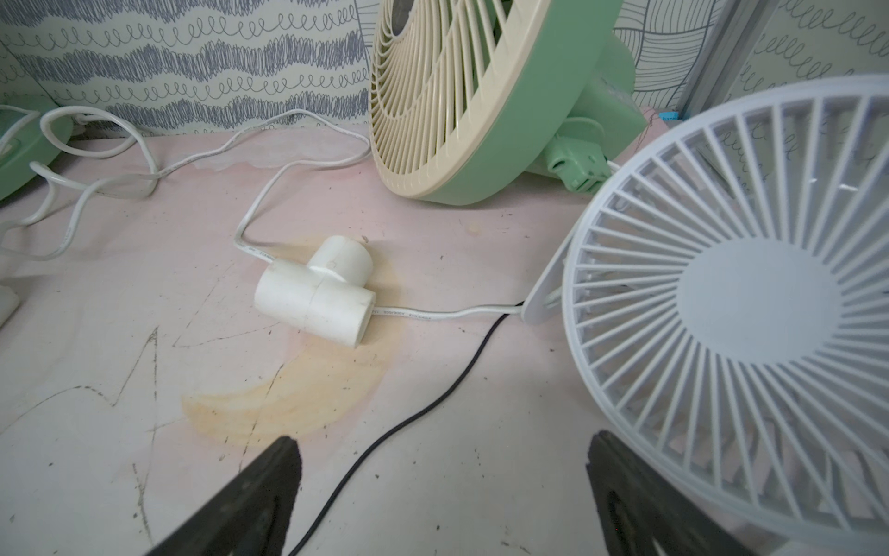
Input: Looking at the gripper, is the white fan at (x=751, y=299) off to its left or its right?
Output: I'd say right.
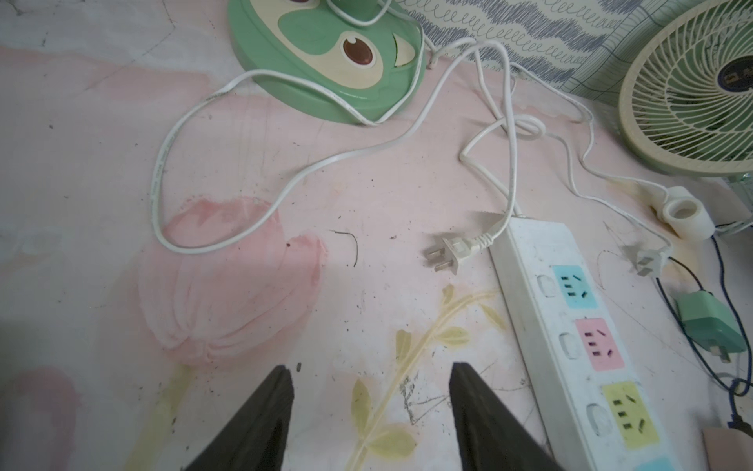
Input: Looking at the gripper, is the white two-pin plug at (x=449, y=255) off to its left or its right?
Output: I'd say right.
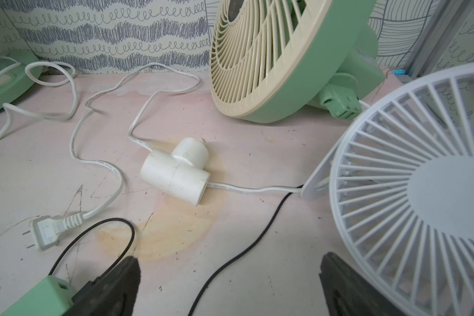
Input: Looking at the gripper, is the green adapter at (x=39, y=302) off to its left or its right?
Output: I'd say left.
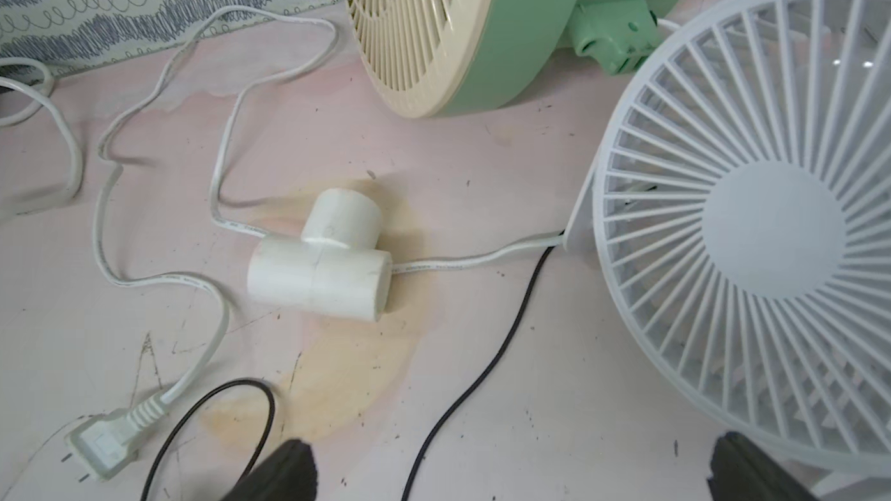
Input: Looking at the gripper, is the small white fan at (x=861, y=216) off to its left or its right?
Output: I'd say right.
